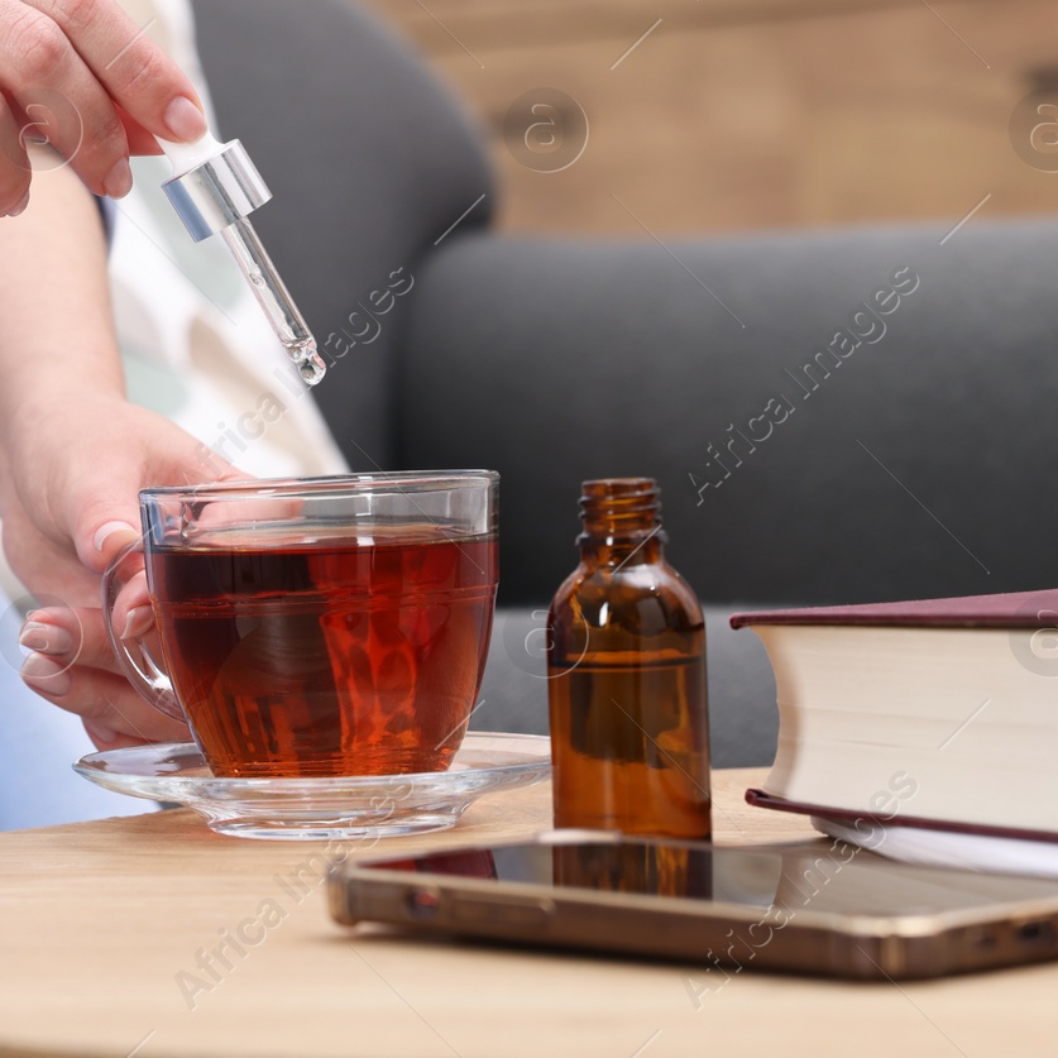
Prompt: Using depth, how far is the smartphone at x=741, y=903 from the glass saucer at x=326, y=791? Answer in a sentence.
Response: The actual distance between the smartphone at x=741, y=903 and the glass saucer at x=326, y=791 is close to 16.1 cm.

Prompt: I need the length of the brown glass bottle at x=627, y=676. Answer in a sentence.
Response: End to end, the brown glass bottle at x=627, y=676 spans about 8.9 cm.

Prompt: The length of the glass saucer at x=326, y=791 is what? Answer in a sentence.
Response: The estimate for the length of the glass saucer at x=326, y=791 is 12.3 cm.

